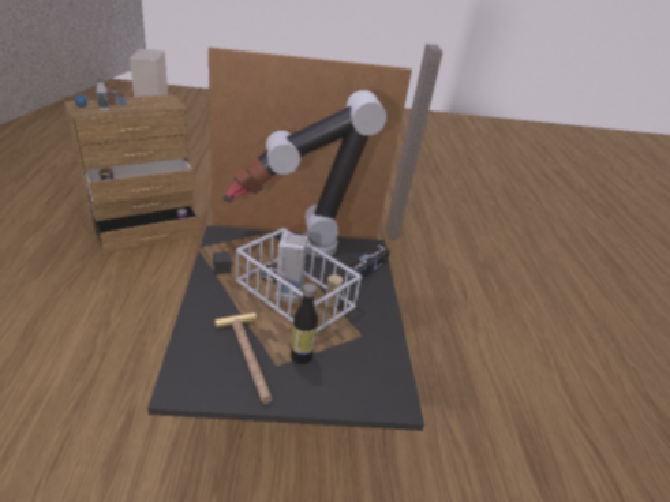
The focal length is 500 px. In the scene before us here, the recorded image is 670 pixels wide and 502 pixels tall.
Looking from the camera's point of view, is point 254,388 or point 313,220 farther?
point 313,220

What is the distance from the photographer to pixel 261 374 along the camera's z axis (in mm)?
1188

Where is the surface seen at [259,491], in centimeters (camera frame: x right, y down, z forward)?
(-28.1, 89.6, 179.5)

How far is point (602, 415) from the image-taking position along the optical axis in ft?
7.651

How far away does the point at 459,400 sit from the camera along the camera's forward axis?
229.1 cm

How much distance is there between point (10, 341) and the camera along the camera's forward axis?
7.294ft

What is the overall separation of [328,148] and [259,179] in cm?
37.6

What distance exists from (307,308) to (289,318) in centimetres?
22.6

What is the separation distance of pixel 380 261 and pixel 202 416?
78.9cm

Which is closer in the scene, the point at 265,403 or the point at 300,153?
the point at 265,403

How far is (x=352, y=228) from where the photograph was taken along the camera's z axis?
78.69 inches

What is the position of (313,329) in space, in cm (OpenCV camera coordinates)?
(-5.5, 19.2, 120.4)

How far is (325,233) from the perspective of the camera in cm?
163.5

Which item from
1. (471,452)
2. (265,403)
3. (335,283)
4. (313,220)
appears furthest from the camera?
(471,452)

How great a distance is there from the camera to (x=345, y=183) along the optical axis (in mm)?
1563

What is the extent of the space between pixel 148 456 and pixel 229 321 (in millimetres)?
908

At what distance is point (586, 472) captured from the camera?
6.756 ft
